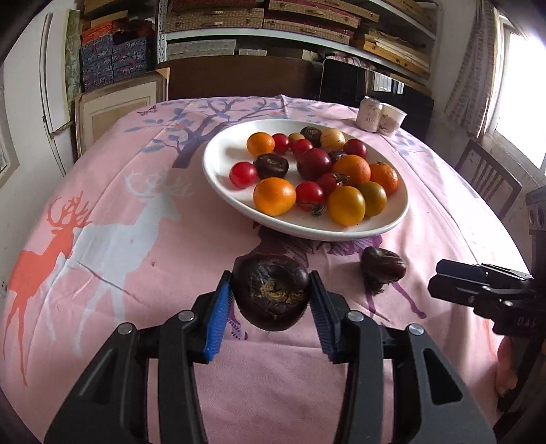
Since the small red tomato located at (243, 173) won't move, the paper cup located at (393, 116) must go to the left in the image to meet it.
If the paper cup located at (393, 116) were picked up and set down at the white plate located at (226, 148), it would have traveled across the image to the left.
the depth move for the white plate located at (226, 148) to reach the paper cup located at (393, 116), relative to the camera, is farther
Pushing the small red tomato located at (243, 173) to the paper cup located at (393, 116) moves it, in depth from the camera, farther
